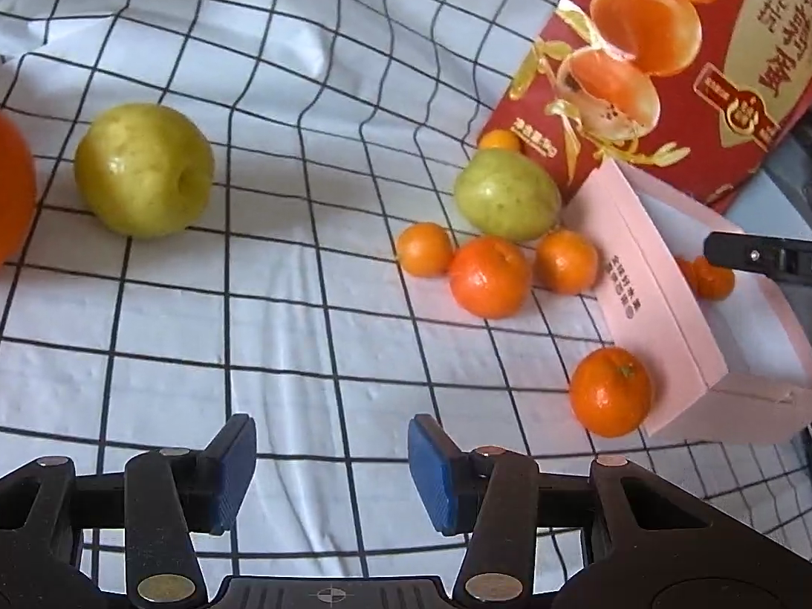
Sliding the green apple at pixel (x=507, y=194) over to the pink box at pixel (x=663, y=308) would move it in the image in this vertical direction: down.
For the pink box at pixel (x=663, y=308) versus the yellow-green apple at pixel (x=144, y=168) in the camera frame, the vertical direction is down.
direction to move the pink box at pixel (x=663, y=308) to reach the yellow-green apple at pixel (x=144, y=168), left or right: left
Moving the green apple at pixel (x=507, y=194) over to the red snack bag at pixel (x=692, y=3) requires a horizontal shift in the frame to the right.
Horizontally in the image, the checked cloth at pixel (x=254, y=278) is, relative to the pink box at pixel (x=663, y=308), to the left.
The vertical direction in the picture that takes the red snack bag at pixel (x=692, y=3) to the yellow-green apple at pixel (x=144, y=168) is down.
